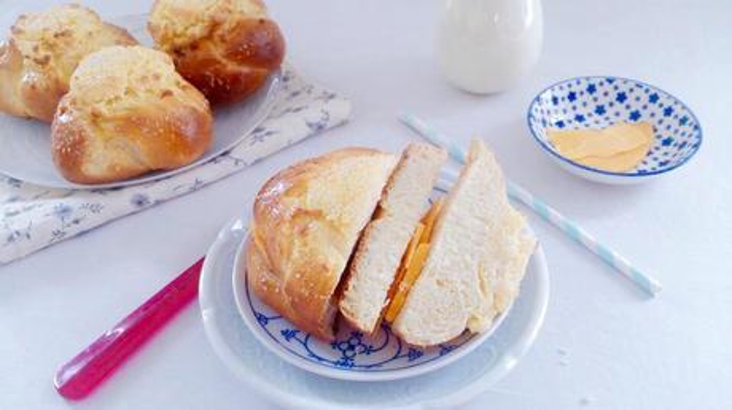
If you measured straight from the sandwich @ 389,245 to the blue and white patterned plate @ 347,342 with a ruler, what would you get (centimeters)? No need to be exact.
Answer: 5 cm.
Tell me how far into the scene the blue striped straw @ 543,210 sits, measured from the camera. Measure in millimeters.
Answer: 585 mm.
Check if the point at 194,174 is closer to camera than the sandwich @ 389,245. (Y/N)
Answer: N.
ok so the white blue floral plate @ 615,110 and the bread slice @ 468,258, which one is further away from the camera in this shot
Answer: The white blue floral plate.
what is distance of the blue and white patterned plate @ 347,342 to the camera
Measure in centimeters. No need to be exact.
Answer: 50 cm.
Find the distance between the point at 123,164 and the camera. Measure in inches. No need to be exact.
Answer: 24 in.
